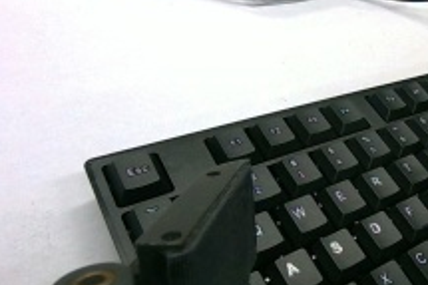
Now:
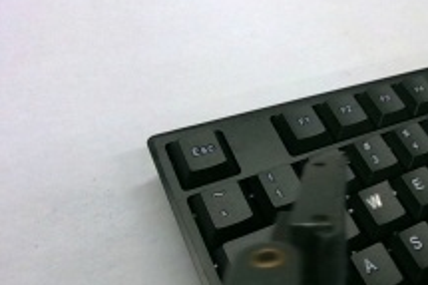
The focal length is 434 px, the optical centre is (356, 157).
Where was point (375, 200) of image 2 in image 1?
[299, 211]
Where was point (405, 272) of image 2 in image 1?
[325, 273]
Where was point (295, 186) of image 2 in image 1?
hidden
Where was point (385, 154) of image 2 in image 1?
[310, 170]
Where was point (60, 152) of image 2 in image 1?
out of view
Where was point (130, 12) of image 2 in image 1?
[73, 47]
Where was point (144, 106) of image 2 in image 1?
[85, 133]
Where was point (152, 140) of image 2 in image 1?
[89, 163]
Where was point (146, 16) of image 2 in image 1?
[89, 50]
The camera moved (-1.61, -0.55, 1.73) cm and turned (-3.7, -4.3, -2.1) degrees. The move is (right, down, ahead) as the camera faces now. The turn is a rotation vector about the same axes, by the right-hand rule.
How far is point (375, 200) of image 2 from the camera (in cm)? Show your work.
Match in image 1: (299, 211)
Lens distortion: small
Without the rotation = (299, 211) rotated by (3.7, 4.3, 2.1) degrees = (331, 181)
Parallax in x = 331 - 375 = -44 px
Pixels from centre = 331 - 356 = -25 px
Depth = (focal length * move right - pixels from centre * move ahead) / parallax = (434 * (-1.61) - (-25) * 1.73) / (-44) = (-698.74 - (-43.25)) / (-44) = -655.49 / (-44) = 14.9 cm
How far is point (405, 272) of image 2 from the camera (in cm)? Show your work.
Match in image 1: (325, 273)
Lens distortion: small
Without the rotation = (325, 273) rotated by (3.7, 4.3, 2.1) degrees = (354, 243)
Parallax in x = 354 - 405 = -51 px
Pixels from centre = 354 - 356 = -2 px
Depth = (focal length * move right - pixels from centre * move ahead) / parallax = (434 * (-1.61) - (-2) * 1.73) / (-51) = (-698.74 - (-3.46)) / (-51) = -695.28 / (-51) = 13.6 cm
